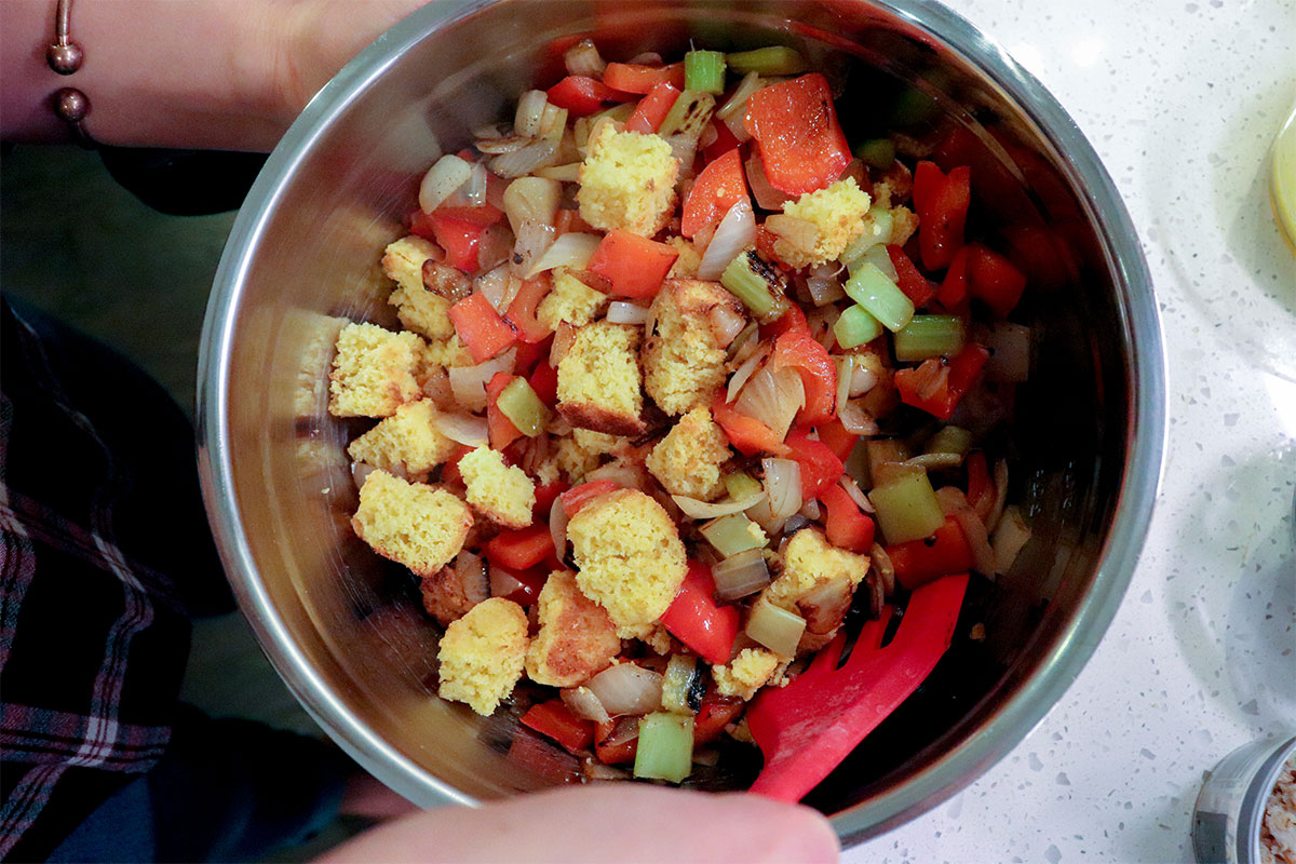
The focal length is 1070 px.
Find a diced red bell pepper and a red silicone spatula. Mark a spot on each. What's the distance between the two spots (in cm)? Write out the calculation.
Diced red bell pepper: at (797, 134), depth ≈ 32.2 cm
Red silicone spatula: at (850, 693), depth ≈ 30.6 cm
Offset in the image plane ≈ 16.5 cm
Depth offset = 32.2 − 30.6 = 1.6 cm
Straight-line distance = √(offset in the image plane² + depth offset²) = √(16.5² + 1.6²) = 16.6 cm
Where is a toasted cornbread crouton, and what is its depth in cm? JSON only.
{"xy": [628, 556], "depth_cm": 30.6}
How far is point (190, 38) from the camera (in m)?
0.375
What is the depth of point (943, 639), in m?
0.315
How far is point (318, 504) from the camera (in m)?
0.330
